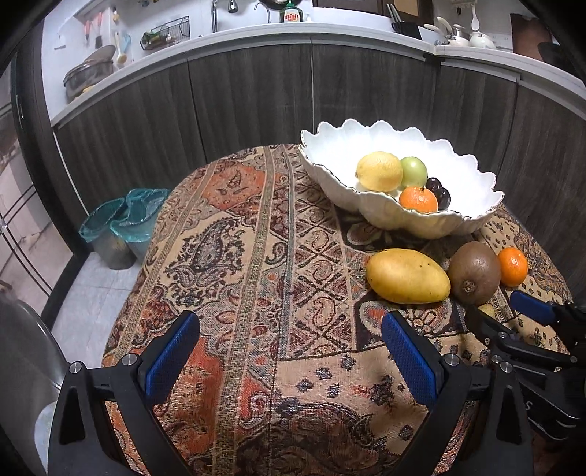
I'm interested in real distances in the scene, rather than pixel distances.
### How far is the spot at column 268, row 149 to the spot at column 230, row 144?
391 mm.

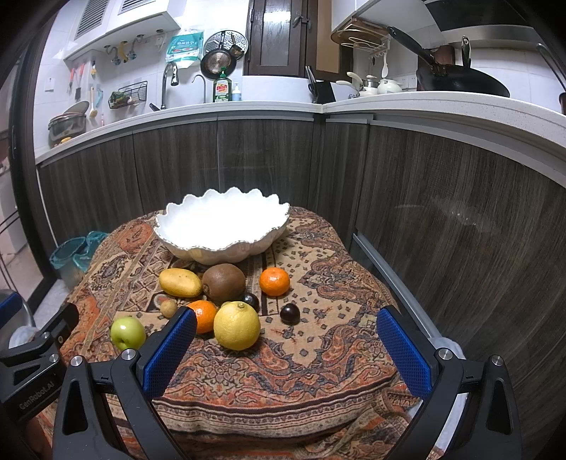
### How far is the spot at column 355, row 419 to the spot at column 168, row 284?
306 mm.

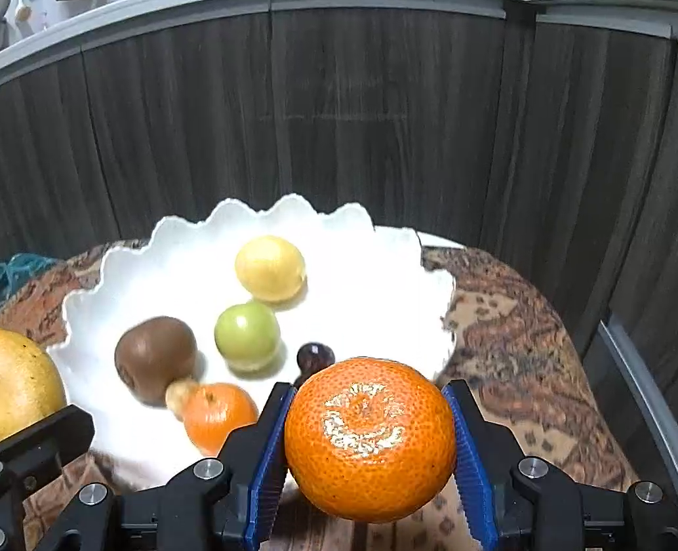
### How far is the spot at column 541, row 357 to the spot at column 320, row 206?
560 mm.

